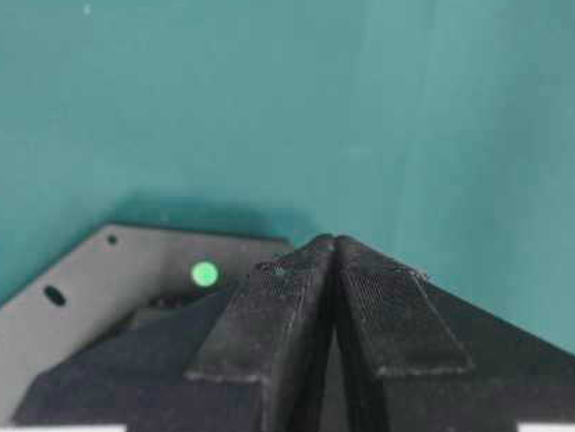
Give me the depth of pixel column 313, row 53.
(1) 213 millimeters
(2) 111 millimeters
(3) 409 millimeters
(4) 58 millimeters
3

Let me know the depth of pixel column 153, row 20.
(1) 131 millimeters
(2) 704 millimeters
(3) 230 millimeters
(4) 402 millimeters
4

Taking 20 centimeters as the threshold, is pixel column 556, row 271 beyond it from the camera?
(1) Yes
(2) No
1

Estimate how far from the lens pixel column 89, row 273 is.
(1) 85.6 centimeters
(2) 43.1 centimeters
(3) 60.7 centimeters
2

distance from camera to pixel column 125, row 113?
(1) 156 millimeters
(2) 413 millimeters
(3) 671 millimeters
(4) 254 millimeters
2

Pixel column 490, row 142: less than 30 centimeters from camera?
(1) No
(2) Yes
1

